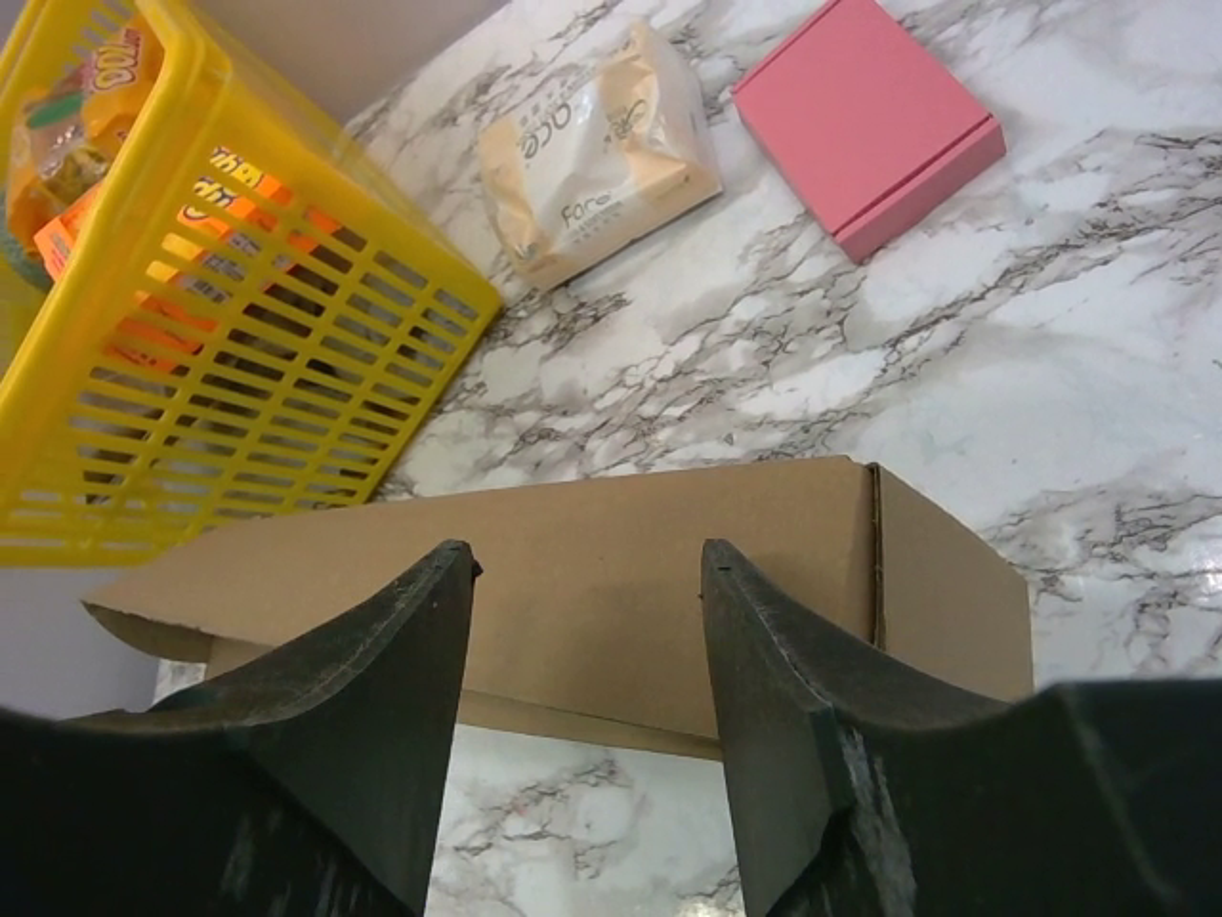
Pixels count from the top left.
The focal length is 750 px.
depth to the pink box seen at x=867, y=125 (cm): 35
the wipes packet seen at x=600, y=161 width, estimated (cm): 9
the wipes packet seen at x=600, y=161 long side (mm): 141
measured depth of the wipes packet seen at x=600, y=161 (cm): 41
